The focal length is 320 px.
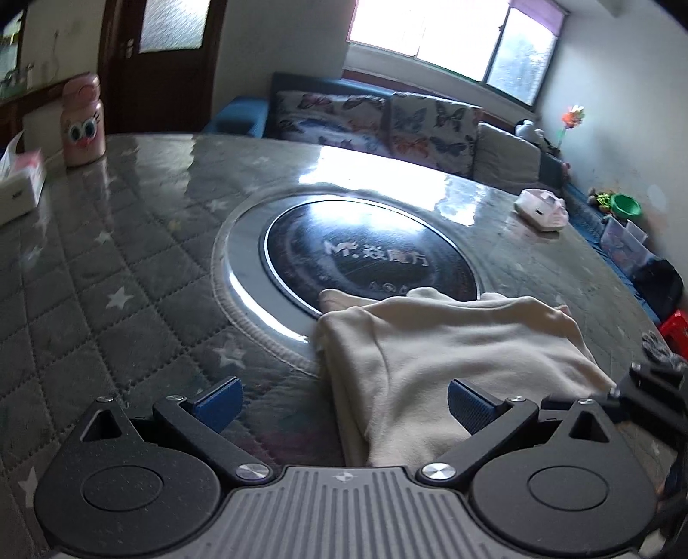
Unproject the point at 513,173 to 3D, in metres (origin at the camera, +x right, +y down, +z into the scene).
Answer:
(1.160, -0.890, 1.873)

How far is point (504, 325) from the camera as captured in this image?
261 millimetres

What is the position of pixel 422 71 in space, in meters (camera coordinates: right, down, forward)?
(0.643, -1.929, 2.119)

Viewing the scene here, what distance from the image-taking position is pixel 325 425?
18.2 centimetres

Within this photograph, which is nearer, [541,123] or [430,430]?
[430,430]

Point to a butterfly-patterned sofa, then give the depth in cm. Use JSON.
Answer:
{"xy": [387, 125], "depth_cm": 167.8}

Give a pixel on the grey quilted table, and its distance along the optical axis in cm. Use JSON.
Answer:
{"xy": [107, 257], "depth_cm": 23.5}

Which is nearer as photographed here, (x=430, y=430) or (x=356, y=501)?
(x=356, y=501)

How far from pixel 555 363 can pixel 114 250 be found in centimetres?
41.5

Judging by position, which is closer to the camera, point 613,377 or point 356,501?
point 356,501

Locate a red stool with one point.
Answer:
(675, 326)

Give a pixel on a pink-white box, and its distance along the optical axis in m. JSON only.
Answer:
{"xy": [542, 209], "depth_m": 0.528}

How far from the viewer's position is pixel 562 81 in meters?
1.990

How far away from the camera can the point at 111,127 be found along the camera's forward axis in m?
1.536

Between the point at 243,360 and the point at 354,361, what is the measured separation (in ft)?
0.240

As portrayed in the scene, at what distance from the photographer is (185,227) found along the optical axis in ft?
0.955

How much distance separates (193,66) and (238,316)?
7.165ft

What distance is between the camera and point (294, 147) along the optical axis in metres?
0.527

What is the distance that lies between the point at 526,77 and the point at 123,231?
358.8 cm

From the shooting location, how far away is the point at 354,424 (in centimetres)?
17.5

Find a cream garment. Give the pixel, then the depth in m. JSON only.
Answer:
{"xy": [452, 344], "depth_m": 0.228}

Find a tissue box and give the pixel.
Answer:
[19,184]

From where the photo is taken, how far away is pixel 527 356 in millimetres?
228
